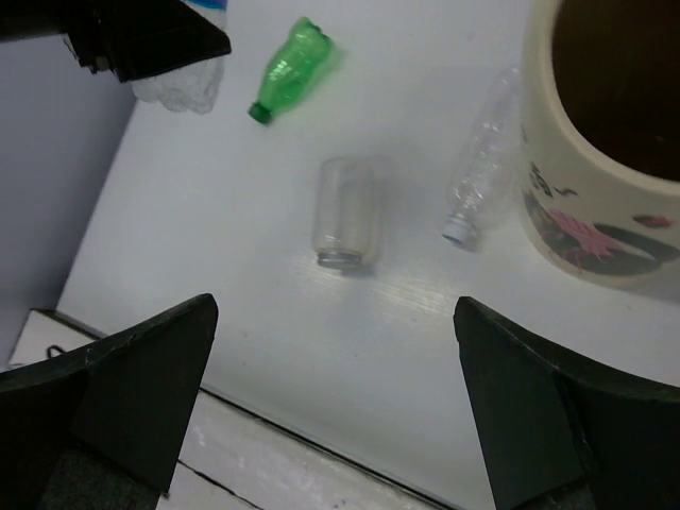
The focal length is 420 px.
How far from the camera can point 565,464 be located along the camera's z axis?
0.072 m

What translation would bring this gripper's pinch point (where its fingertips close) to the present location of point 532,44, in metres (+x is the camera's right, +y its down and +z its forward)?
(0.106, -0.132, 0.076)

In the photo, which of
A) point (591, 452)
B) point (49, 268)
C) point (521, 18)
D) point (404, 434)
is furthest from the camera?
point (49, 268)

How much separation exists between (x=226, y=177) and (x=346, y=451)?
1.388 feet

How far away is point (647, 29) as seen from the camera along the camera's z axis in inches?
11.70

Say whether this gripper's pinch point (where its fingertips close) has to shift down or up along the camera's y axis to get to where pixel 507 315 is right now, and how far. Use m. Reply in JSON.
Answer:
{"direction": "down", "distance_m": 0.049}

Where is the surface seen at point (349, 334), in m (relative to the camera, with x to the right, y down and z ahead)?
(0.000, 0.101, 0.512)

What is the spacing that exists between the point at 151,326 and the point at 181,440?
3.9 centimetres

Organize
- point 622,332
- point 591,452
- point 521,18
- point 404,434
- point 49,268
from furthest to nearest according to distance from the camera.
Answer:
point 49,268
point 521,18
point 404,434
point 622,332
point 591,452

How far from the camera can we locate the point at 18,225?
26.76 inches

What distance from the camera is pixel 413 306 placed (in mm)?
490

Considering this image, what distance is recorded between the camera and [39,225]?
70.8cm

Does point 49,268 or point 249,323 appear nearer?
point 249,323

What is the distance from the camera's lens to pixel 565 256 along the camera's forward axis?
38.9 cm

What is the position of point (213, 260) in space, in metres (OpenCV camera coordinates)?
(-0.201, 0.013, 0.615)

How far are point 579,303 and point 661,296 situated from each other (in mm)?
72

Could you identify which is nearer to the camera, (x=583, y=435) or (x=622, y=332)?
(x=583, y=435)

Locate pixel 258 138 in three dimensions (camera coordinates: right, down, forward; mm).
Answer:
(-138, -173, 635)

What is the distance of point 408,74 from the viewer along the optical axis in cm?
56.2

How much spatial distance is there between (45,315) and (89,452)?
2.620 feet

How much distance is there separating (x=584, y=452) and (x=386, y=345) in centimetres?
43.2

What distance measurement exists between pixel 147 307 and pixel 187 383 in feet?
1.915

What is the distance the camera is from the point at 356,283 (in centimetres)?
52.3

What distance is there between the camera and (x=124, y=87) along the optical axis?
78.6 centimetres

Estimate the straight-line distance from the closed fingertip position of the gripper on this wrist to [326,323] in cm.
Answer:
38.4

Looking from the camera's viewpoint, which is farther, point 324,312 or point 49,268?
point 49,268

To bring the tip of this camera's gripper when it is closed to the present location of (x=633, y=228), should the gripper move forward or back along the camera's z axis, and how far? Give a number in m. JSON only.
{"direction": "forward", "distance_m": 0.112}
